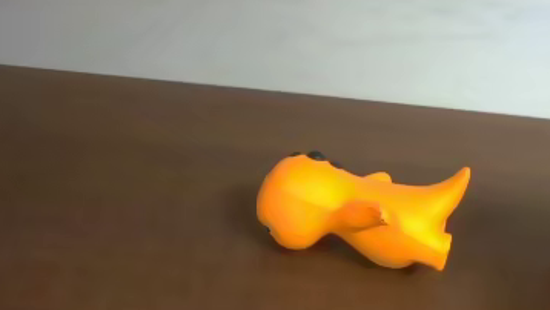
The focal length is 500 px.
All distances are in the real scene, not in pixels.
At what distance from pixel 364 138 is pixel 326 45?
0.450 ft

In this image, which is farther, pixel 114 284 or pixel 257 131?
pixel 257 131

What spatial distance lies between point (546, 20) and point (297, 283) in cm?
43.1

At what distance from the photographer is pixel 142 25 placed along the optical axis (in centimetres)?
61.8

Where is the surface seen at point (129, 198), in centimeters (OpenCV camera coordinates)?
(-11.7, 3.7, 42.1)

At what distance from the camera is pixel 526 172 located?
1.551ft

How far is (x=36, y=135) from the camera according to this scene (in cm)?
50.8

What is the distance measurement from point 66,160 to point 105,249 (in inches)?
5.43

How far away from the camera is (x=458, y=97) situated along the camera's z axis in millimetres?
600

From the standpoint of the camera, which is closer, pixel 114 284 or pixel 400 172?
pixel 114 284

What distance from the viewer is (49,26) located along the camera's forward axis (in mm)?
638

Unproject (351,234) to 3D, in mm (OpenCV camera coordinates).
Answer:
(52, 53, 330)

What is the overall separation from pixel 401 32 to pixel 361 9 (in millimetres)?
53

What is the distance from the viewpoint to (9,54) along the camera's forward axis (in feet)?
2.174

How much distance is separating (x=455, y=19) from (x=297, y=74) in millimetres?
195

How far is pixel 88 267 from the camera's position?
34.9cm

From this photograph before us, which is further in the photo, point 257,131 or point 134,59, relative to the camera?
point 134,59

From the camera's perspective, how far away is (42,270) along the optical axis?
346mm

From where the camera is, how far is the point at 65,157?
47.5 cm

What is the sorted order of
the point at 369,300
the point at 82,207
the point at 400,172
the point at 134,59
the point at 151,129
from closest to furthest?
the point at 369,300, the point at 82,207, the point at 400,172, the point at 151,129, the point at 134,59

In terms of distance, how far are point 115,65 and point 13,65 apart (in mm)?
131

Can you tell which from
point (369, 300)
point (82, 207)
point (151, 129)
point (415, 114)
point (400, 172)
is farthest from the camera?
point (415, 114)

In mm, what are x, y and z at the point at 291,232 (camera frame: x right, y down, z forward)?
(12, 53, 338)
